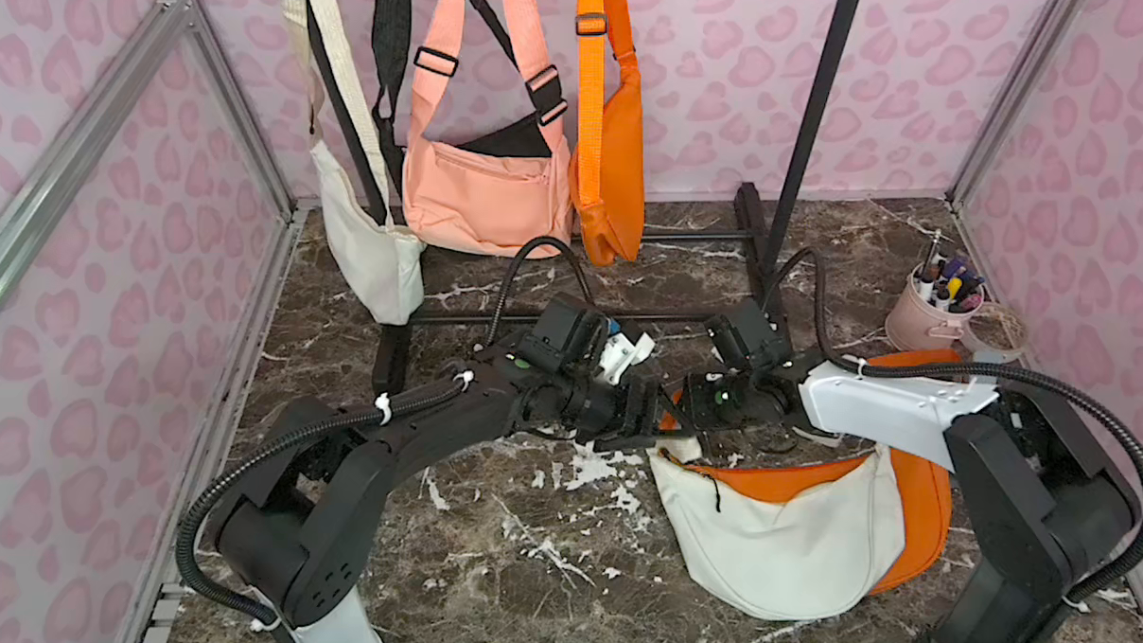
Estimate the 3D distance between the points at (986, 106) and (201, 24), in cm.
118.2
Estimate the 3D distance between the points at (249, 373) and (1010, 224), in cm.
120.5
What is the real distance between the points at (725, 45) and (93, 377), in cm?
92.5
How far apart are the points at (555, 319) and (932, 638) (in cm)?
45.7
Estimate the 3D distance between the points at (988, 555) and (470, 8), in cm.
67.9
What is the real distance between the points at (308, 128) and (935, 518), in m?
0.896
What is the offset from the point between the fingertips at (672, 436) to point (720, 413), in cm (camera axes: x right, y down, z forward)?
5.8, -2.5, 0.8
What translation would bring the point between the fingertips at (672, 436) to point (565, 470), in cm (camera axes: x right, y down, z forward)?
-12.8, 6.7, 9.2
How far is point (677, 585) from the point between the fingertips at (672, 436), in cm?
17.6
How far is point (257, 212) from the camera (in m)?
1.211
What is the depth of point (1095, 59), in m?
0.953
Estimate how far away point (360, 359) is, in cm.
103.4
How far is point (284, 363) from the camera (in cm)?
103.0
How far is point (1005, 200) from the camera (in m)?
1.156
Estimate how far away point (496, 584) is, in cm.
83.6
